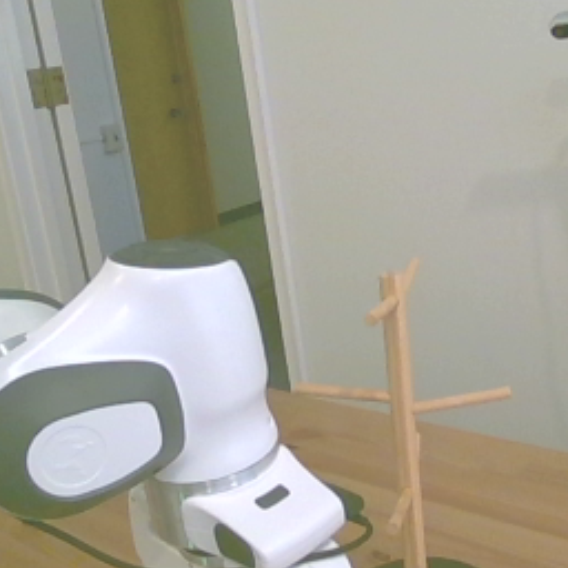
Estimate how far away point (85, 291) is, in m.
0.481
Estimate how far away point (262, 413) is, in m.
0.523
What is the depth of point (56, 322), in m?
0.469
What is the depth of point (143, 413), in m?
0.457
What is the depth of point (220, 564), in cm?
55.0
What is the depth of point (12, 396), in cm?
43.4
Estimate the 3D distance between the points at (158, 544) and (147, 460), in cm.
16.7
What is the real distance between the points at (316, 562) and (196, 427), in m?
0.103
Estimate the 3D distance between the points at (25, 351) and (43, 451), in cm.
5.4
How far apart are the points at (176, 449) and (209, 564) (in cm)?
12.5
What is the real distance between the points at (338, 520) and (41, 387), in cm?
18.5
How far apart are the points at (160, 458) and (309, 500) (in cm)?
9.5
